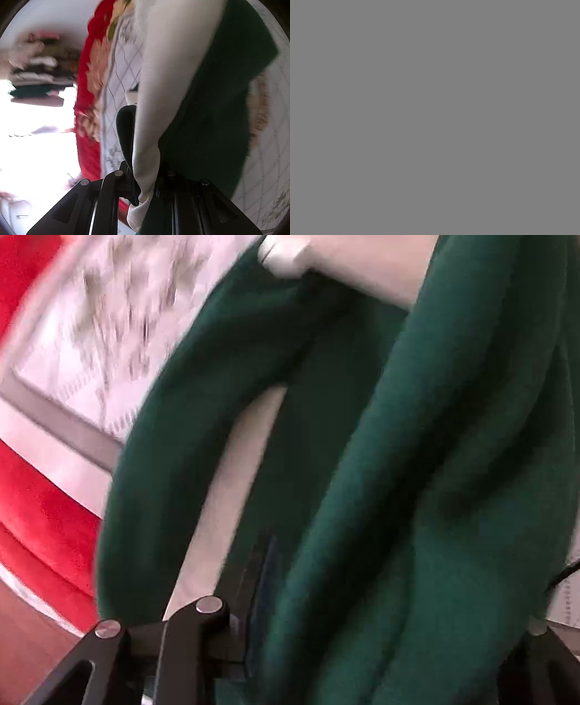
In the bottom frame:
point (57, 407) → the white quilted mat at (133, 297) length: 111 mm
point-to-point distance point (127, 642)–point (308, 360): 184 mm
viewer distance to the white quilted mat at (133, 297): 234 mm
